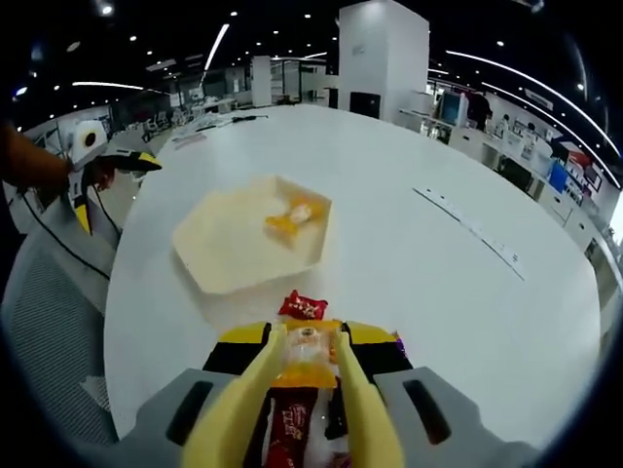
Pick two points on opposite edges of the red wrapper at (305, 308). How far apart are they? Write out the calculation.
Actual span ≈ 3.8 cm
Edge pixels: (284, 301), (323, 315)
Span in the image = √((323 - 284)² + (315 - 301)²) = 41 px
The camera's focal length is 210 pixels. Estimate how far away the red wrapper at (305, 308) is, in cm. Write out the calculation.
Depth = focal length × actual span / span in the image = 210 × 3.8 / 41 = 19.5 cm
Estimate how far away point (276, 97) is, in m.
5.36
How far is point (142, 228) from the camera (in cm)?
29.0
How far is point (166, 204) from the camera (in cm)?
34.8
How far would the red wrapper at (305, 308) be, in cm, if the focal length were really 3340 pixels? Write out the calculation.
Depth = focal length × actual span / span in the image = 3340 × 3.8 / 41 = 309.6 cm
